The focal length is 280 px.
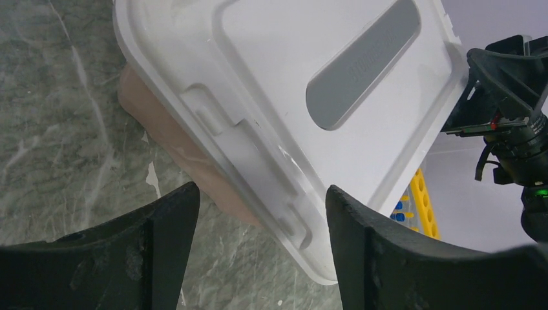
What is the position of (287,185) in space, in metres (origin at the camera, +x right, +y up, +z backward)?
(0.008, -0.016, -0.152)

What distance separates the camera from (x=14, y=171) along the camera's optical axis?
195 millimetres

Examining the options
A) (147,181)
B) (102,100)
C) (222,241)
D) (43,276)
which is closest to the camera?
(43,276)

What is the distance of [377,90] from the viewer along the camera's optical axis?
21.5cm

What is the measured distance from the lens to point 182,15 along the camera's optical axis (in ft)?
0.41

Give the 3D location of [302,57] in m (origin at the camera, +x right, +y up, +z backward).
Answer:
(0.018, 0.061, -0.171)

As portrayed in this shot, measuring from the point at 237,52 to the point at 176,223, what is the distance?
89 millimetres

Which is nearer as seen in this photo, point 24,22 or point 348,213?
point 348,213

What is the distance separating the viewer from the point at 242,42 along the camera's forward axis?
0.14m

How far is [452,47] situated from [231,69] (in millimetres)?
266

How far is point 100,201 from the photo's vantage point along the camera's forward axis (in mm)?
229

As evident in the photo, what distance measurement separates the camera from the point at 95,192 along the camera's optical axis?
0.23 meters

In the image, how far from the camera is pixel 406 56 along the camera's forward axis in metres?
0.24

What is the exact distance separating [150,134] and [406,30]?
247 millimetres

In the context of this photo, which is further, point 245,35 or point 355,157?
point 355,157

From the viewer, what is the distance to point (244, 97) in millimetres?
144

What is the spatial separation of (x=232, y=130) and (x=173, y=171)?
0.16 m

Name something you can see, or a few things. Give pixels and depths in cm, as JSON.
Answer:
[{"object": "lid", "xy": [291, 77], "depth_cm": 16.5}]
